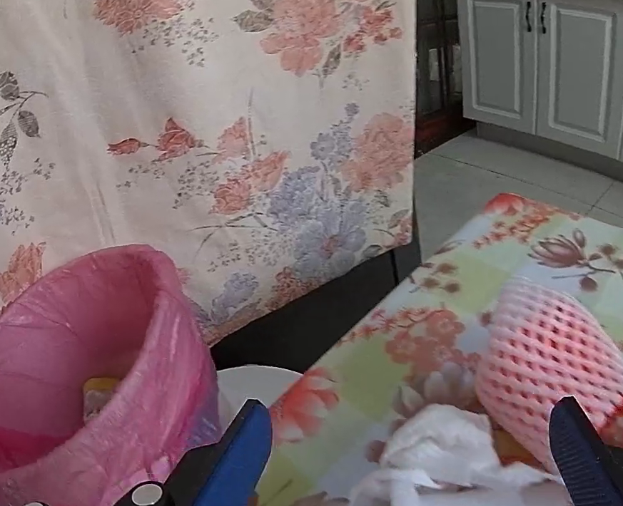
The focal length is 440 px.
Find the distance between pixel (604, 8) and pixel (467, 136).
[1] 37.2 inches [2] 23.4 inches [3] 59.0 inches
[1] 37.2 inches
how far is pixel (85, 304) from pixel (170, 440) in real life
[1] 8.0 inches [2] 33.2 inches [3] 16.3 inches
[1] 8.0 inches
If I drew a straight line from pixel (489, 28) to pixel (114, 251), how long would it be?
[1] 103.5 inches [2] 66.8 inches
[2] 66.8 inches
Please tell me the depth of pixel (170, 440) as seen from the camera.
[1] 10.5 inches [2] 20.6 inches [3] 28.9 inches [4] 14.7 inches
[1] 10.5 inches
